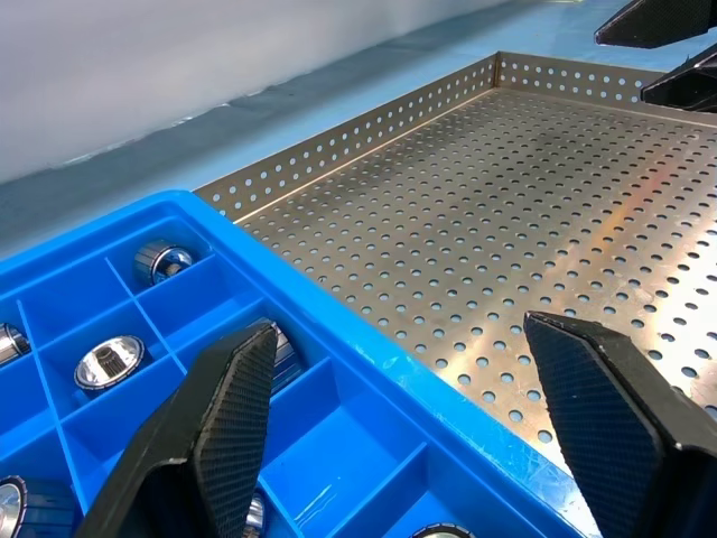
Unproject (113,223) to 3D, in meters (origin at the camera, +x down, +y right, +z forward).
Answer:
(-0.033, -0.160, 0.286)

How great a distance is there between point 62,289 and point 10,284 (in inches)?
1.03

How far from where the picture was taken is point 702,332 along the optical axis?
9.63 inches

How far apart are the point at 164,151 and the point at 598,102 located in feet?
1.681

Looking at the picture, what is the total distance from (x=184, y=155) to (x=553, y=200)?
1.362 ft

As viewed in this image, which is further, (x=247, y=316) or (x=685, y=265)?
(x=685, y=265)

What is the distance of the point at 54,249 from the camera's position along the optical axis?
26.8 centimetres

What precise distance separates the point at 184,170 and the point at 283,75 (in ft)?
1.054

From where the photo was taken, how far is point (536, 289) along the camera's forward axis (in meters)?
0.284

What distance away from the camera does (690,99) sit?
192 millimetres

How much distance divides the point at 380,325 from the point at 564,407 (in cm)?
18.8

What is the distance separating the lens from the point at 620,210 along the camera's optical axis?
33.6 centimetres

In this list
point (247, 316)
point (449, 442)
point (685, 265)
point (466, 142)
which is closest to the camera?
point (449, 442)

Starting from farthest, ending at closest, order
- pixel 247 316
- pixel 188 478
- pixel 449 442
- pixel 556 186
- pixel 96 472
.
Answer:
pixel 556 186 → pixel 247 316 → pixel 96 472 → pixel 449 442 → pixel 188 478

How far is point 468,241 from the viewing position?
13.02 inches

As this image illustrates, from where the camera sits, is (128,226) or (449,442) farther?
(128,226)

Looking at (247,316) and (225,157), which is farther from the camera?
(225,157)

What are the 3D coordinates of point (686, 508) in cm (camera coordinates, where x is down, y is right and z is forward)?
(3.3, 4.6, 6.1)

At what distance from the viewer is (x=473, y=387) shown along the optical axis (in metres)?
0.233

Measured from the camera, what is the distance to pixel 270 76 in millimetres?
710

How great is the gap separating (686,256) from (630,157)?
0.463ft

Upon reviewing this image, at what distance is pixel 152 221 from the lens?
1.000 ft

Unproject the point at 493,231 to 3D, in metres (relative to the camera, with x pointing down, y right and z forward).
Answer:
(-0.033, 0.104, 0.336)
